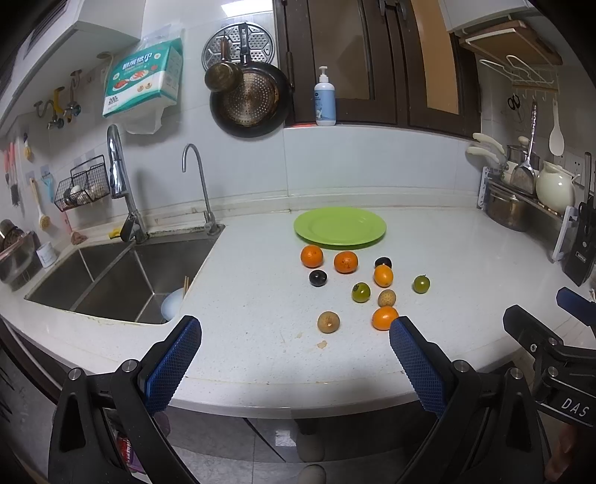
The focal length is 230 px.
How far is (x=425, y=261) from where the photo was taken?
1.286 ft

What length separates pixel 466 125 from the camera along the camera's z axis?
0.568 m

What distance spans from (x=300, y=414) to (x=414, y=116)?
2.689ft

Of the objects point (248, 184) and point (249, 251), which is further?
point (248, 184)

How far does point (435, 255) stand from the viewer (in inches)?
16.04

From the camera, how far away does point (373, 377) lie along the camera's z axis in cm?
21.1

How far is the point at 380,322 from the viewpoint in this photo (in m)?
0.260

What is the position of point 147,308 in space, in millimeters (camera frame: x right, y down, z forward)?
(-466, 177, 597)

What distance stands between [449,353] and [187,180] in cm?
74.2

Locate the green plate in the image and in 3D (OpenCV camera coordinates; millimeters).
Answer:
[340, 227], at (107, -60, 534)

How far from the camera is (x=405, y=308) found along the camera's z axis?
0.969 feet

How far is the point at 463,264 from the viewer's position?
0.369 metres

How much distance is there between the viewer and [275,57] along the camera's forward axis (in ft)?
1.473

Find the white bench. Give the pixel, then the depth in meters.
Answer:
(261, 298), 0.344 meters

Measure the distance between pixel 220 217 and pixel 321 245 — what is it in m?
0.355

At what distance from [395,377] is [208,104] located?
71.7 cm

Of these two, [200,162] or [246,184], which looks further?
[246,184]

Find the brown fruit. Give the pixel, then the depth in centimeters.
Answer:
[328, 321], 26.8 centimeters

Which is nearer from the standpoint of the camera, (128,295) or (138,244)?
(128,295)

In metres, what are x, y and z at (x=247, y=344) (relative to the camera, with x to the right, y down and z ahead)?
(-0.060, 0.115, 0.267)
